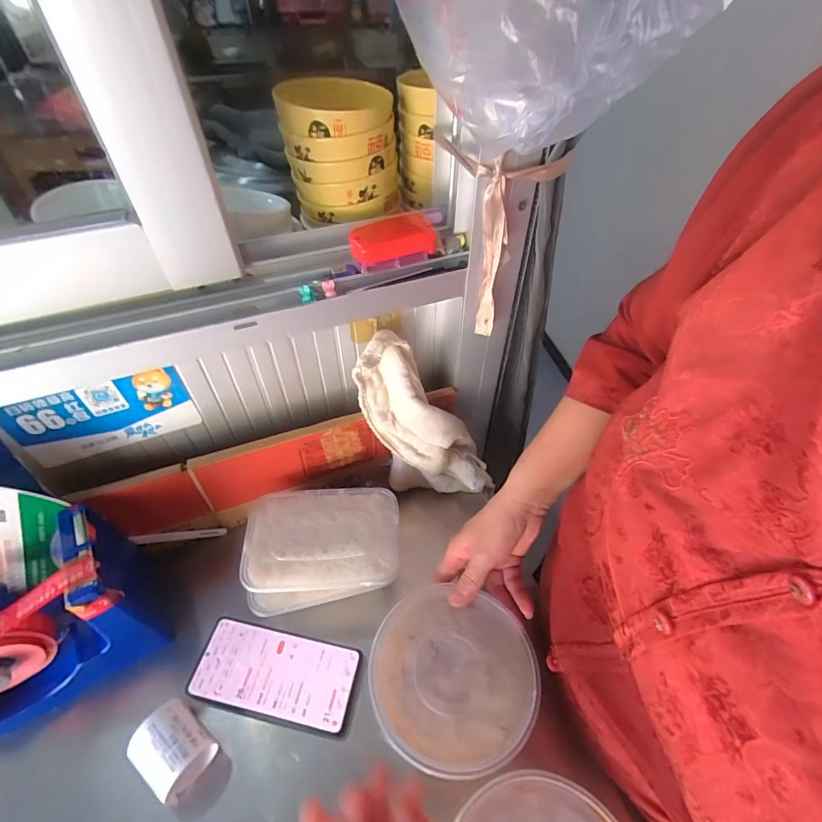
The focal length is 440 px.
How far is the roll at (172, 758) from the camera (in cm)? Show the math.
Edge pixels: (146, 718), (196, 781)
True span across the view ≈ 6.9 cm
Apparent span = √((196 − 146)² + (781 − 718)²) = 80 px
Depth = focal length × true span / apparent span = 440 × 6.9 / 80 = 38.0 cm
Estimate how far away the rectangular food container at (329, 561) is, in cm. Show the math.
Edge pixels: (240, 554), (399, 554)
True span across the view ≈ 17.0 cm
Apparent span = 399 − 240 = 159 px
Depth = focal length × true span / apparent span = 440 × 17.0 / 159 = 47.0 cm
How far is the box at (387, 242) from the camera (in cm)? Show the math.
Edge pixels: (349, 247), (436, 231)
True span across the view ≈ 7.9 cm
Apparent span = √((436 − 349)² + (247 − 231)²) = 88 px
Depth = focal length × true span / apparent span = 440 × 7.9 / 88 = 39.5 cm
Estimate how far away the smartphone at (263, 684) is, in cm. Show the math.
Edge pixels: (198, 660), (351, 699)
True span across the view ≈ 15.4 cm
Apparent span = √((351 − 198)² + (699 − 660)²) = 158 px
Depth = focal length × true span / apparent span = 440 × 15.4 / 158 = 42.9 cm
